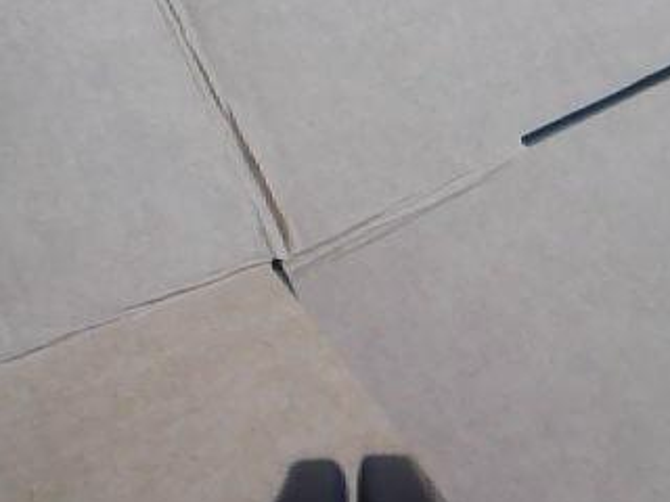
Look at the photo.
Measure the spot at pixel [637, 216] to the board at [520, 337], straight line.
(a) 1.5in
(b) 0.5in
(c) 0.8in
a

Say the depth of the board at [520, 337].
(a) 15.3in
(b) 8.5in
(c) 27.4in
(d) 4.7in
b

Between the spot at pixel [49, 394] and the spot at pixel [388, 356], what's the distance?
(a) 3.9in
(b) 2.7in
b

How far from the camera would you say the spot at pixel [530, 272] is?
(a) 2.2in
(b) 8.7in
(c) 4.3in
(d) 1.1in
b

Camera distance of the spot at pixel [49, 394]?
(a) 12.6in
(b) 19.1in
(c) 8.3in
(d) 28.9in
c

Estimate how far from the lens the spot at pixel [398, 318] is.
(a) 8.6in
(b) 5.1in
a

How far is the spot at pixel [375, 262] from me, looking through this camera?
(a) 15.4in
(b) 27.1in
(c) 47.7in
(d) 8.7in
d

